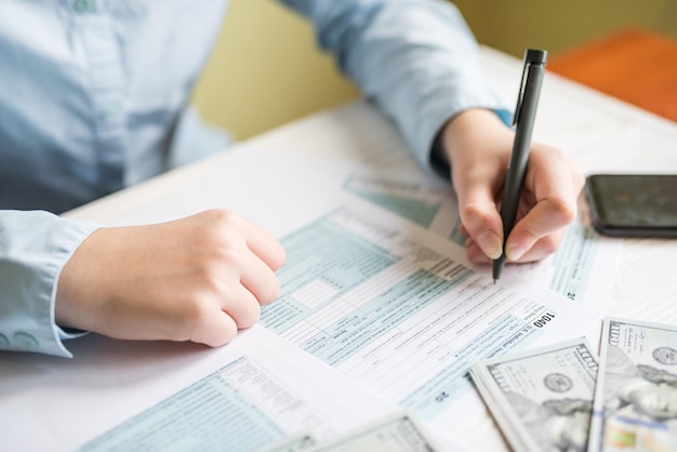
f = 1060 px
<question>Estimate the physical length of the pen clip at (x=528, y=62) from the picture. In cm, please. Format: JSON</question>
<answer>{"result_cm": 4.3}</answer>
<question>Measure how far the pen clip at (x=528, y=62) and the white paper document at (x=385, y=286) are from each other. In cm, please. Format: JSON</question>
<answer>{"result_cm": 14.4}</answer>
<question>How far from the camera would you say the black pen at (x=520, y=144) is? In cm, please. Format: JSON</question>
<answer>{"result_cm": 58.9}</answer>
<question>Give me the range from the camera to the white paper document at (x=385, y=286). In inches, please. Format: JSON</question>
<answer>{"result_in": 23.0}</answer>
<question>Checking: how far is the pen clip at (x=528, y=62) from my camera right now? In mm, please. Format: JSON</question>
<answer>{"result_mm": 572}</answer>
